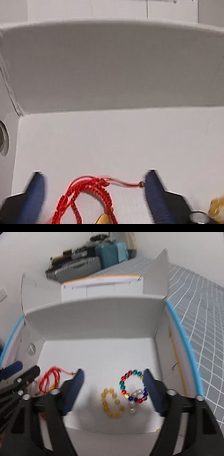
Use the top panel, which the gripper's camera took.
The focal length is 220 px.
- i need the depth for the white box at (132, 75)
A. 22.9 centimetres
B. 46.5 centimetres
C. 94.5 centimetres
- A.
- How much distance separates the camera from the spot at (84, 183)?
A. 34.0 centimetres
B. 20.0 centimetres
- B.
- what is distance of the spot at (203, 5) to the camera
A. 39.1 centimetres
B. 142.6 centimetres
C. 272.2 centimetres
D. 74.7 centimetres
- A.
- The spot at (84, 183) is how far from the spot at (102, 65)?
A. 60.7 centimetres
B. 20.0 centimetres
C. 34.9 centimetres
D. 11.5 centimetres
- D.
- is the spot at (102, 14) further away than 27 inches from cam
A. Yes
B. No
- B.
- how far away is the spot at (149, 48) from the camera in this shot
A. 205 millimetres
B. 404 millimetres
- A.
